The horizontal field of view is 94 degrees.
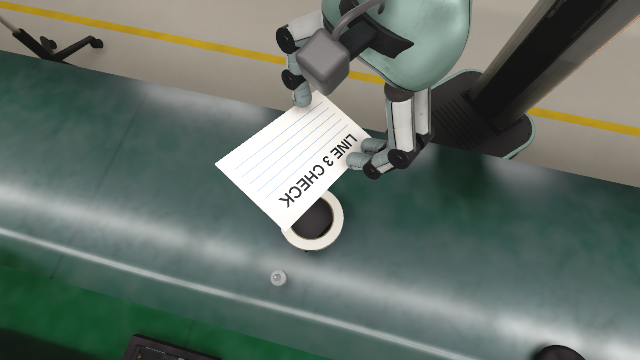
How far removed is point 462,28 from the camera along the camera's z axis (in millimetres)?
150

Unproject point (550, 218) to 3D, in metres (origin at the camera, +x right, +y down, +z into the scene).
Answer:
(0.435, 0.073, 0.565)

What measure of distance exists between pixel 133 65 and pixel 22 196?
4.240 feet

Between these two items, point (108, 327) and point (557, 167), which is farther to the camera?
point (557, 167)

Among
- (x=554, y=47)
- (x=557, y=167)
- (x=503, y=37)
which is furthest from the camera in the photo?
(x=503, y=37)

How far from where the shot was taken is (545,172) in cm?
59.5

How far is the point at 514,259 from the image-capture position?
541 mm

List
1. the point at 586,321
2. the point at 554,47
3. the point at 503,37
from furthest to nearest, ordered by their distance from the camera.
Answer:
the point at 503,37 > the point at 554,47 > the point at 586,321

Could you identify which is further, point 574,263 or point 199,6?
point 199,6

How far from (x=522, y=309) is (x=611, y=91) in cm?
169.2

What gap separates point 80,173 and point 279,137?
0.562m

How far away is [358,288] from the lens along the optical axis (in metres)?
0.526

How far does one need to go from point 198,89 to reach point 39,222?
1.145 m

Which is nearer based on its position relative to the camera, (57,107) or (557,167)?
(57,107)

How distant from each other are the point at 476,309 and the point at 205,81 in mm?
1566

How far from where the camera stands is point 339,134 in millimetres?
279

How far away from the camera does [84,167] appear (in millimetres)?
605

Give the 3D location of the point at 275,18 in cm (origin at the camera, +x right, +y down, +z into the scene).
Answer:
(-25.6, -92.8, 172.0)

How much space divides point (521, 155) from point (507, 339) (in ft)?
3.936

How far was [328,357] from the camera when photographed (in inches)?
19.34

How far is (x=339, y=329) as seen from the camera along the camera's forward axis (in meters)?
0.504

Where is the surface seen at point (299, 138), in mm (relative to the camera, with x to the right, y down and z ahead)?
(-18, -37, 264)

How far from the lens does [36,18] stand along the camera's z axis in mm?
1731
